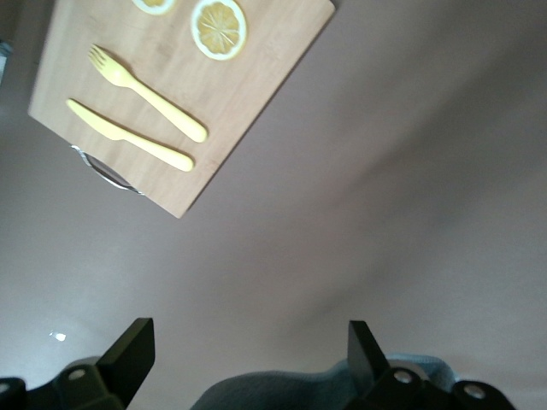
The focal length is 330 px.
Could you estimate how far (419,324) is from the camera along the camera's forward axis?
0.52 metres

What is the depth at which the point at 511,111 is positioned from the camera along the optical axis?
340 millimetres

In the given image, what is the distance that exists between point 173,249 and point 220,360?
0.918 ft

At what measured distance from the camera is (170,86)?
0.38m

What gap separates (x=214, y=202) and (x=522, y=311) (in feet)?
1.53

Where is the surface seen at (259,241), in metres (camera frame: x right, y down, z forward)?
(-0.024, 0.051, 0.487)

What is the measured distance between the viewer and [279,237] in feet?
1.56

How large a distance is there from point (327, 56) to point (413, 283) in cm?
33.1

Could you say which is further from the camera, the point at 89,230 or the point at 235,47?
the point at 89,230

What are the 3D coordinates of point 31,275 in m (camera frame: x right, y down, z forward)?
(-0.470, 0.133, 0.630)

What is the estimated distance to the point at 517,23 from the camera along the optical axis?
302 millimetres

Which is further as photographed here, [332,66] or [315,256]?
[315,256]

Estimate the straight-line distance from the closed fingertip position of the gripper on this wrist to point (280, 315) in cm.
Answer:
41.7

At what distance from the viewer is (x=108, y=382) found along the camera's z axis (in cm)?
11.3

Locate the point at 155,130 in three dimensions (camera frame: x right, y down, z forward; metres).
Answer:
(-0.151, -0.095, 0.413)

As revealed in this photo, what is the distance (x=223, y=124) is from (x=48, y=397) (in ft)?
1.10

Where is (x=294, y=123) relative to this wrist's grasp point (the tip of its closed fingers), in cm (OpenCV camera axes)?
(3.3, -15.7, 22.4)

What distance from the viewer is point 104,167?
0.47m

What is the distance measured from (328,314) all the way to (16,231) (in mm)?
556

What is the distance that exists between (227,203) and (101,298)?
36.1 centimetres

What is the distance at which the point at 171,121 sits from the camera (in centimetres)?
40.2

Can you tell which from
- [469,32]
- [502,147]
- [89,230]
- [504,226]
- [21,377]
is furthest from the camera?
[21,377]

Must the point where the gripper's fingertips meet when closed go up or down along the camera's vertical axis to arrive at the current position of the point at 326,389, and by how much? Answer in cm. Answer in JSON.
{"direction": "down", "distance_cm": 4.0}

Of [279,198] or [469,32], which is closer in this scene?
[469,32]

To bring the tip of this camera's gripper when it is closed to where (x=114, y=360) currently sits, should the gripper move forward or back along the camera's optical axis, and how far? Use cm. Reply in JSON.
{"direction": "back", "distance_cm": 5.0}

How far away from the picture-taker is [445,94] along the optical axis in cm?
34.3

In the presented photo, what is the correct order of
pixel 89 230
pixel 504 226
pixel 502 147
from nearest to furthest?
1. pixel 502 147
2. pixel 504 226
3. pixel 89 230
